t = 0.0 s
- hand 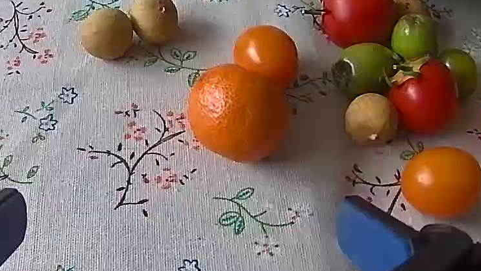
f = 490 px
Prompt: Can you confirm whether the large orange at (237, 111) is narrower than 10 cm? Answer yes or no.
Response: Yes

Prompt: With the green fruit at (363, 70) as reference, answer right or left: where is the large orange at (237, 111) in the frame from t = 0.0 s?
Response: Left

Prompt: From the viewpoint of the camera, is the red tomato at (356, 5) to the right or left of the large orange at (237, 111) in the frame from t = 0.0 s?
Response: Right

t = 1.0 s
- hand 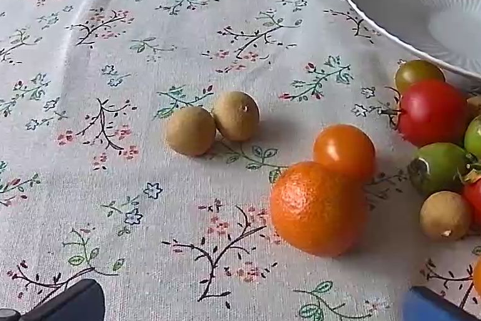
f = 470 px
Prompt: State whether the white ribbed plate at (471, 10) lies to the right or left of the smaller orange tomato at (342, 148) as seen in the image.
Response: Right

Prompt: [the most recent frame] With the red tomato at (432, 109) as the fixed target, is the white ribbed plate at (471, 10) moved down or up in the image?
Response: Down

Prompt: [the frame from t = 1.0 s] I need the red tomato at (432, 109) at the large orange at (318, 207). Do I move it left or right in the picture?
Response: Left

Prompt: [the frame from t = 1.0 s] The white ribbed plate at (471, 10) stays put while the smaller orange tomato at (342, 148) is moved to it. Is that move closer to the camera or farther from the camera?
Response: Farther

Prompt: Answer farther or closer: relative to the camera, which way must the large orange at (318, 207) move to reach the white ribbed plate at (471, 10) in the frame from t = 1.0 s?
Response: Farther

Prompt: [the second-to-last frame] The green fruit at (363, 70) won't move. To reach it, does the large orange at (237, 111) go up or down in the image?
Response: Up

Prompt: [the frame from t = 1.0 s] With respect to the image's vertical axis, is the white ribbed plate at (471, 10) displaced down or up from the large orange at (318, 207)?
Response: Up

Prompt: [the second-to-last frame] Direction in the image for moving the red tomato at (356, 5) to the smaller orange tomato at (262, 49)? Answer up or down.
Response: Down

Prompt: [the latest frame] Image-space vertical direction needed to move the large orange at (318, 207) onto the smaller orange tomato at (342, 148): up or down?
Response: Up

